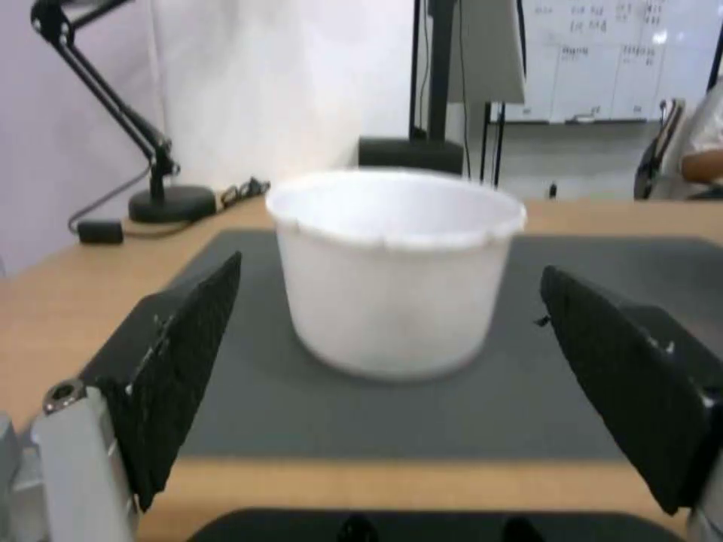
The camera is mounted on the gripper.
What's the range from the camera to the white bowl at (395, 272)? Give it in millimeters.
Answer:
261
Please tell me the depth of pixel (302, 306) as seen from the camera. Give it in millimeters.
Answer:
303
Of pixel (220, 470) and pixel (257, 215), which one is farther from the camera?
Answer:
pixel (257, 215)
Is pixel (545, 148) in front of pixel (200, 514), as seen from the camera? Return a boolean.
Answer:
False
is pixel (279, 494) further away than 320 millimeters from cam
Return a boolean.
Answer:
False
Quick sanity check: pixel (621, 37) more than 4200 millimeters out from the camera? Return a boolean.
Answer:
False
